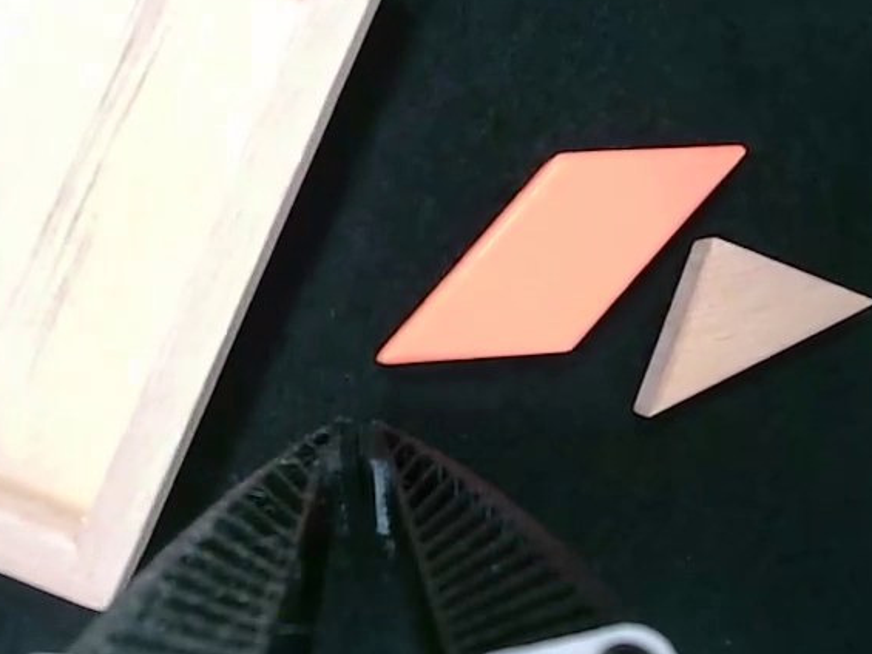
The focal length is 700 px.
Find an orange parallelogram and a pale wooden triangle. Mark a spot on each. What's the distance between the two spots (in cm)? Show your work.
Orange parallelogram: pixel (594, 216), depth ~ 12.9 cm
Pale wooden triangle: pixel (744, 306), depth ~ 13.3 cm
Offset in the image plane ~ 3.3 cm
Depth offset = 13.3 - 12.9 = 0.4 cm
Straight-line distance = sqrt(offset in the image plane**2 + depth offset**2) = sqrt(3.3**2 + 0.4**2) = 3.3 cm
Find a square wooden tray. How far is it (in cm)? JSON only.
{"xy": [135, 128], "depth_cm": 12.6}
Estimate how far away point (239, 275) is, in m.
0.130
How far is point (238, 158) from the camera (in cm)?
12.8
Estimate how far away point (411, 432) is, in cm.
13.6
